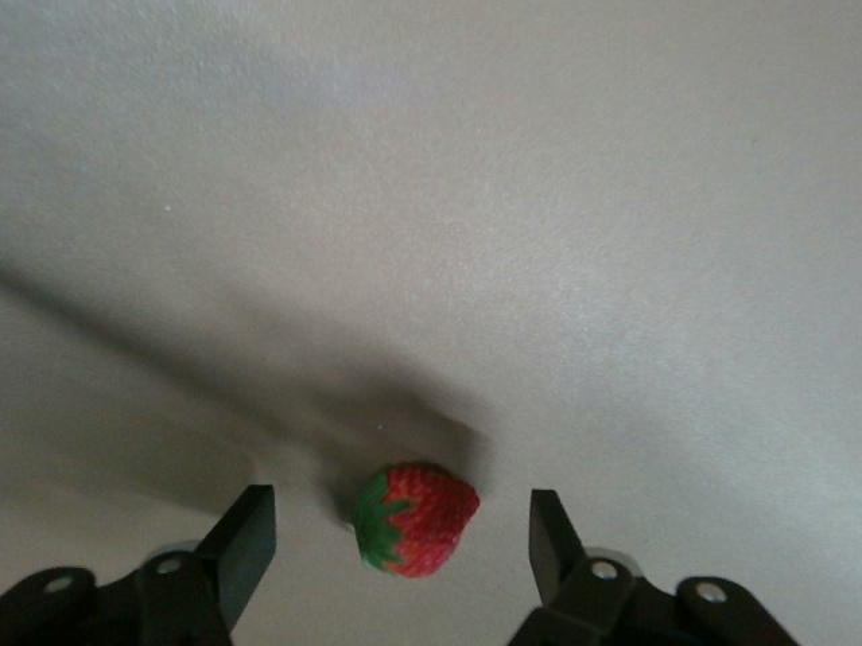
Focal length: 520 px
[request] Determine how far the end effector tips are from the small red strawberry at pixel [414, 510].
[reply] 0.012m
